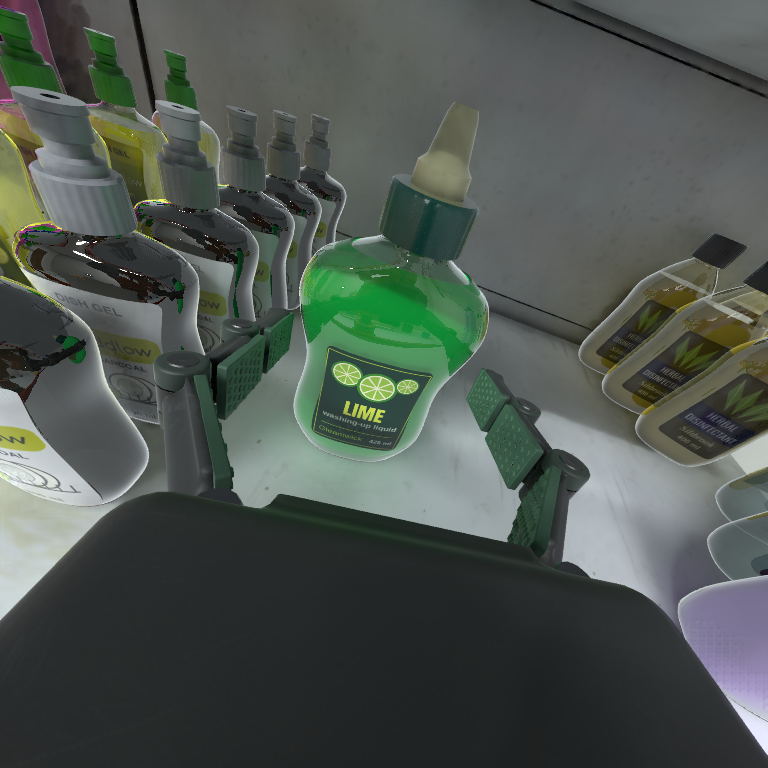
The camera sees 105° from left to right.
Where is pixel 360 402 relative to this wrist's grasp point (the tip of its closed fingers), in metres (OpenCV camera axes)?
(-0.015, 0.022, 0.001)

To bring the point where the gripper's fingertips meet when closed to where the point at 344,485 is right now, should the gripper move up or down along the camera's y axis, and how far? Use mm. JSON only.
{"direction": "down", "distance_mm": 83}

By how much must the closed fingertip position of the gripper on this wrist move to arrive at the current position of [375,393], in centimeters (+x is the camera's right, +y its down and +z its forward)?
(-0.6, 1.6, -0.5)

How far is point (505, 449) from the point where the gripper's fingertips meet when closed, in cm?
7.8

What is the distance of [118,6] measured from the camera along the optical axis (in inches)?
13.68

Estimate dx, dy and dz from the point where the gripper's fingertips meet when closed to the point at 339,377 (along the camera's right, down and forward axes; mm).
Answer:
(-26, 7, -9)

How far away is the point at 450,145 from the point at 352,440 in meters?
0.16

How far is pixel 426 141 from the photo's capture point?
0.36m

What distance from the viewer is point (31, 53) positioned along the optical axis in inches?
7.44

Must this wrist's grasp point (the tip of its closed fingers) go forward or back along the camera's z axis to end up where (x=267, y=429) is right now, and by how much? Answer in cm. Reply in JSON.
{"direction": "forward", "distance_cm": 5.1}

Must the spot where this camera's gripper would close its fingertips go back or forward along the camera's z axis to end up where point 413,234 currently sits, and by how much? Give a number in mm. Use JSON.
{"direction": "back", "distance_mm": 60}

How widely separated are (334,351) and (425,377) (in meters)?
0.05

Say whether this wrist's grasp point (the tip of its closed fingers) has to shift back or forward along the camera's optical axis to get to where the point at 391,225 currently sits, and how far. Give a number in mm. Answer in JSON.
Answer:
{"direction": "back", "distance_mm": 57}

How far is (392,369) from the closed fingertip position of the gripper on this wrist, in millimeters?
20

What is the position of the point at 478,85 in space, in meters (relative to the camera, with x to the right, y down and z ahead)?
(0.105, -0.333, 0.323)

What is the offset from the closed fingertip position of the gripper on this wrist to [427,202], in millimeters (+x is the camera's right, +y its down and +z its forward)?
(14, -53, -68)

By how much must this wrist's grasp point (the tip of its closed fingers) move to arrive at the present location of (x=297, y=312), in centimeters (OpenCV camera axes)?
(-10.1, -7.1, 16.4)

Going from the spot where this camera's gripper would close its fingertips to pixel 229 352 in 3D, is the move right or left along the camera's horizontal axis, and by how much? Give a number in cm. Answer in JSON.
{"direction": "left", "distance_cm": 6.0}

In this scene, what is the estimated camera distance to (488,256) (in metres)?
0.43
